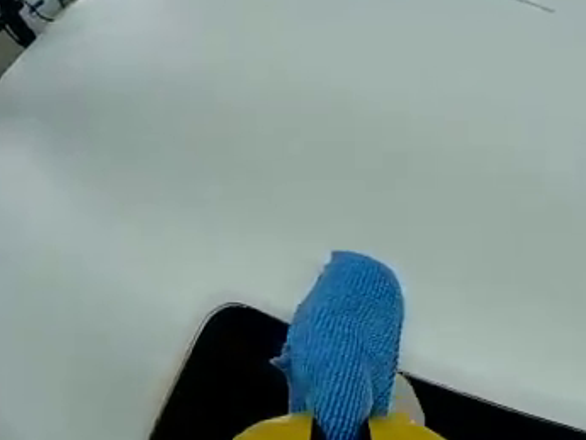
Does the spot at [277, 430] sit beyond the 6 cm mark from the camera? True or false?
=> true
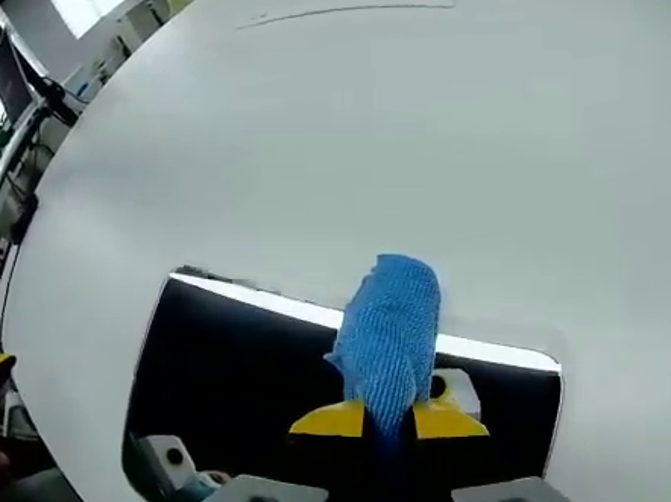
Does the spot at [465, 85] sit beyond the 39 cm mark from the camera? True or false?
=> false
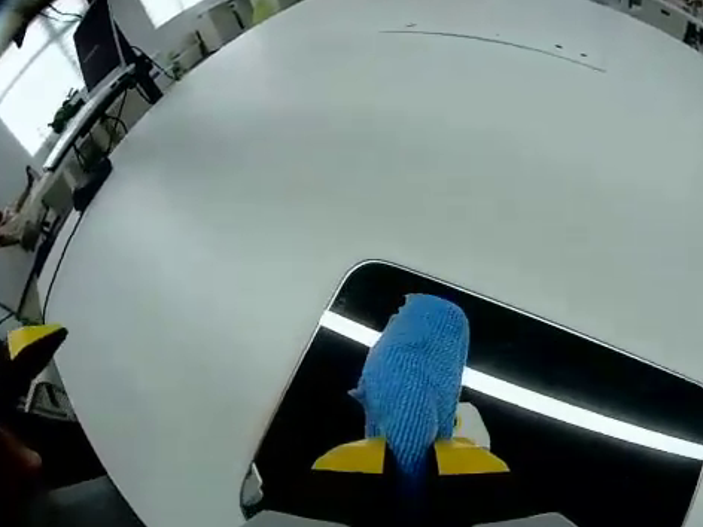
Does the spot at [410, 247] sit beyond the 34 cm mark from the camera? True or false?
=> false
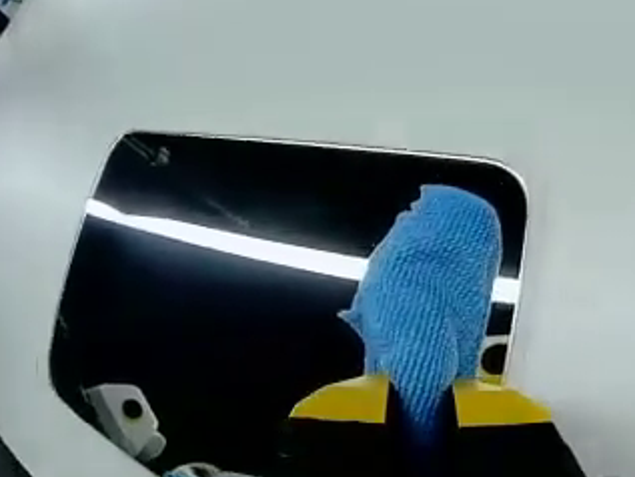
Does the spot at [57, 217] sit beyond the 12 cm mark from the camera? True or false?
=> true
